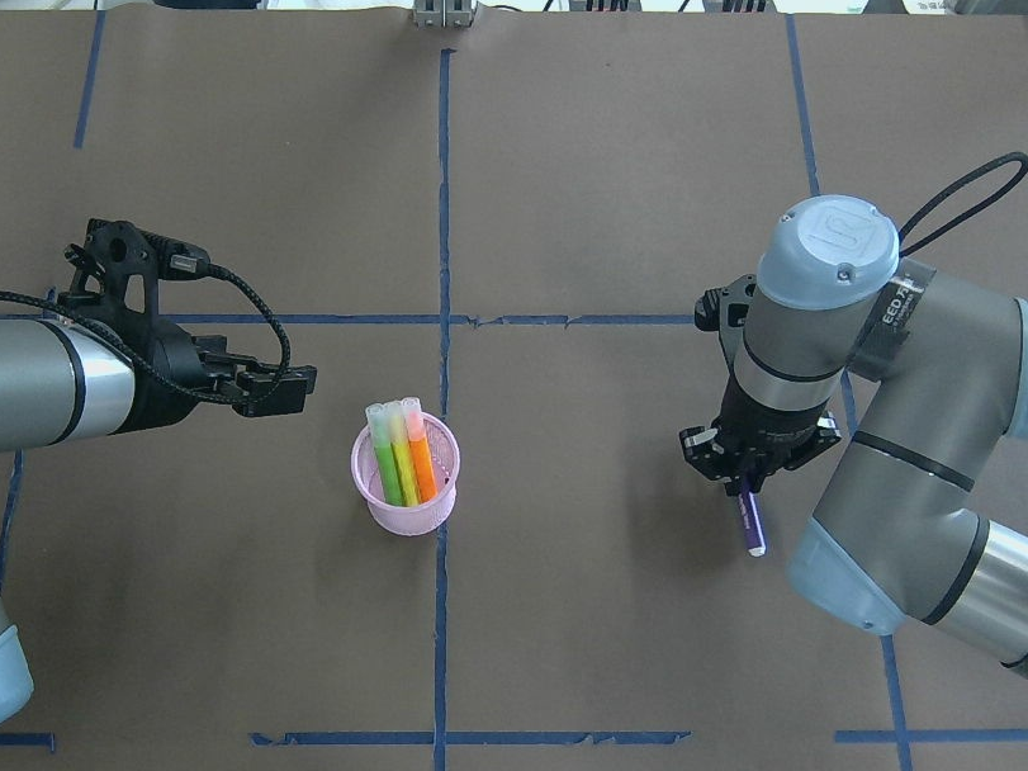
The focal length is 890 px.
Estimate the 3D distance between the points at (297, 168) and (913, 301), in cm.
65.7
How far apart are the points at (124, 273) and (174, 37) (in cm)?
60.0
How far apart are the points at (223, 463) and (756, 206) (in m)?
0.61
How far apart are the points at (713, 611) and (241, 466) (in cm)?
45.6
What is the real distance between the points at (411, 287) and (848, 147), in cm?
50.9
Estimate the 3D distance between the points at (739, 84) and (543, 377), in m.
0.43
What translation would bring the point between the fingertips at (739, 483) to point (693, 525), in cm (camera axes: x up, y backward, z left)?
-3.9, 0.5, 4.4
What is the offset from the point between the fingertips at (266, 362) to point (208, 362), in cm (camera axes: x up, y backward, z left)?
-0.7, 9.2, 2.1
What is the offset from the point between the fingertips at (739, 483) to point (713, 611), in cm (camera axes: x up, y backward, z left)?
-11.3, 3.2, 3.4
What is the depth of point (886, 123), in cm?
98.7
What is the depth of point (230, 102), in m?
0.99
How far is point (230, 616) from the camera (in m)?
0.79
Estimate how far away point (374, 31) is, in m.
1.03
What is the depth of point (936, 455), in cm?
52.6
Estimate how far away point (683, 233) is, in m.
0.94
